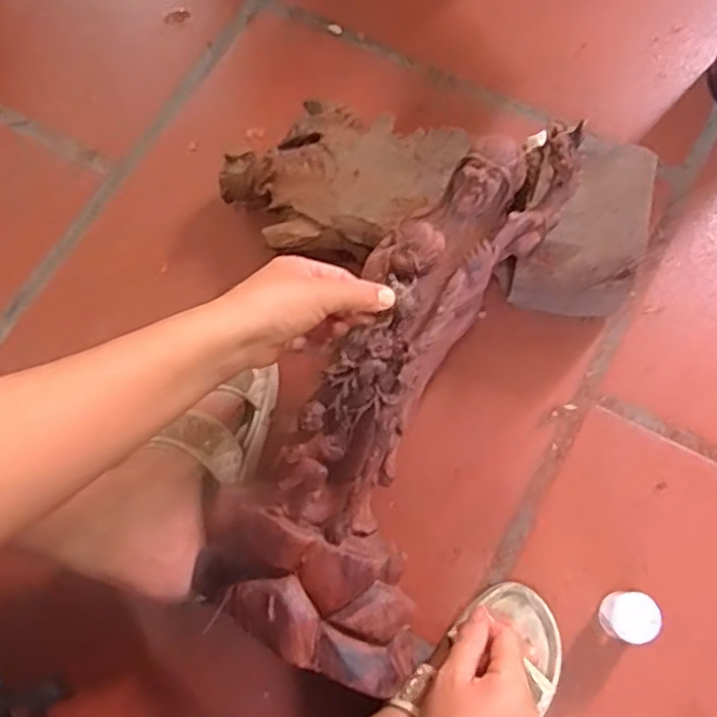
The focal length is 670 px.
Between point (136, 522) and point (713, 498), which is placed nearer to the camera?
point (136, 522)

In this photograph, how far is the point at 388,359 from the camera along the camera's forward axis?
470 millimetres

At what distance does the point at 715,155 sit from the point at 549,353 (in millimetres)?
275

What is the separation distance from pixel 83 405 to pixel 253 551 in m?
0.172

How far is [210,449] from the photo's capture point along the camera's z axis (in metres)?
0.533

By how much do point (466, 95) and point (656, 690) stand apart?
23.38 inches

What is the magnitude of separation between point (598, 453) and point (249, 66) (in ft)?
1.752

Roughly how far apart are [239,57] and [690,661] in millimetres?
726

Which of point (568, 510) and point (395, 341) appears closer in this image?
point (395, 341)

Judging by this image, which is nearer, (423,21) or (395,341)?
(395,341)

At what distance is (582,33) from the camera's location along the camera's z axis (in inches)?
27.79

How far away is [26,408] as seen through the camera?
0.356m

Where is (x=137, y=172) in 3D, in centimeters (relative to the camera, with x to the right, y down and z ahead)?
(-22.6, -19.1, 71.8)

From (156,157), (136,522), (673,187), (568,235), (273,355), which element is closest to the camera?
(273,355)

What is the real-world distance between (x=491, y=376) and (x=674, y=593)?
0.238 meters

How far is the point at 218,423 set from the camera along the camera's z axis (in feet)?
1.780

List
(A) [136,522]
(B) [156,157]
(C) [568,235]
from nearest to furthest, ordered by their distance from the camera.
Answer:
(A) [136,522]
(C) [568,235]
(B) [156,157]

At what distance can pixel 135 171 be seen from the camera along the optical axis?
0.718 meters

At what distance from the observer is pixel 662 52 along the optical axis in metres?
0.684

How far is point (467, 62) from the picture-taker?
73.9 centimetres

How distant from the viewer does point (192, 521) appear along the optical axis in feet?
1.678

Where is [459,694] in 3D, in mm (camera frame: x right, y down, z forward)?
(67, 221, 428)

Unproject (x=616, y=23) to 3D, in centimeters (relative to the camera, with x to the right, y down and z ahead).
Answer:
(27.7, -35.9, 69.8)
